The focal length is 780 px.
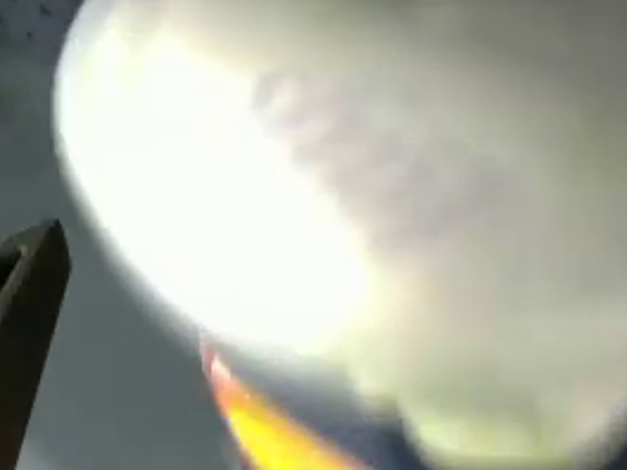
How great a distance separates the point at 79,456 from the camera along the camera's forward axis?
270 millimetres

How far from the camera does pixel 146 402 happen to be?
0.935ft

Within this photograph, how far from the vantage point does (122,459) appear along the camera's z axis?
0.269 m

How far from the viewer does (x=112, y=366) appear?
0.295 meters

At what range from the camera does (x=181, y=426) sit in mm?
278

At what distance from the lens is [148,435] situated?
276 mm

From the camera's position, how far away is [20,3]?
408 mm

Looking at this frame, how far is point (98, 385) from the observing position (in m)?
0.290

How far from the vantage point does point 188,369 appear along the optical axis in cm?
29.4
